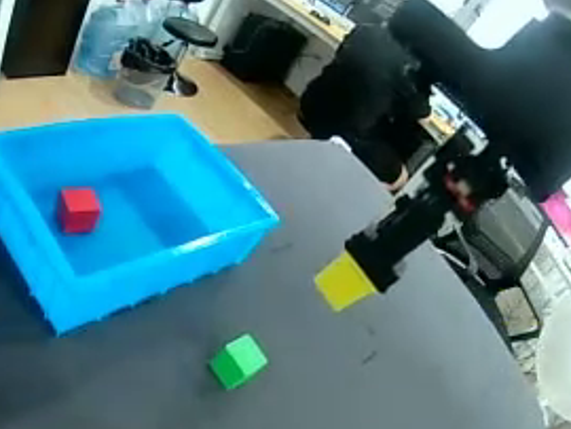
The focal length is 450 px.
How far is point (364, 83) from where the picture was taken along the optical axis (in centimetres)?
193.7

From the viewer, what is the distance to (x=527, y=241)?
1883 mm

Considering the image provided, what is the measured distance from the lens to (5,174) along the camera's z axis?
0.907ft

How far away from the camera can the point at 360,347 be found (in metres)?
0.483

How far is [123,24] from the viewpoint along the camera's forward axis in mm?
1955

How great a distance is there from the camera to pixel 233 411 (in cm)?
32.7

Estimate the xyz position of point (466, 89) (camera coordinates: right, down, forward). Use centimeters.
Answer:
(8.2, -5.9, 18.3)

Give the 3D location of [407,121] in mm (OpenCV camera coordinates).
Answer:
(609, -474, 2122)

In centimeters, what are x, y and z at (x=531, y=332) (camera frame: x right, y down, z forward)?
(108.8, 40.8, 166.7)

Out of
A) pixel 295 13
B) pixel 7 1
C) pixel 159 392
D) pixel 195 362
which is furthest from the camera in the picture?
pixel 295 13

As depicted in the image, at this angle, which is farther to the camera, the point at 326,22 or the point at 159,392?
the point at 326,22

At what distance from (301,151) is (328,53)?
8.293 ft

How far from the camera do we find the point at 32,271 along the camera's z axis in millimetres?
281

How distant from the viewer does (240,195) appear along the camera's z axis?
0.440 metres

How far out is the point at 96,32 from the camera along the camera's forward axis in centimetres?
192.6

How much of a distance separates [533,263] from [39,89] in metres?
2.578

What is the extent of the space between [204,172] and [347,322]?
230 millimetres

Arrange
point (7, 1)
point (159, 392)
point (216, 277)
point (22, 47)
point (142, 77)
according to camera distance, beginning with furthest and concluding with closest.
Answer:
point (142, 77)
point (22, 47)
point (7, 1)
point (216, 277)
point (159, 392)

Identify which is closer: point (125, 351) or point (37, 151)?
point (125, 351)

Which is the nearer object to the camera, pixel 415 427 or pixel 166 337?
pixel 166 337

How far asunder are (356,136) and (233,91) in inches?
41.37

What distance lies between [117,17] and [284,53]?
4.468 ft

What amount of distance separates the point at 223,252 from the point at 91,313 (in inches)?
5.24
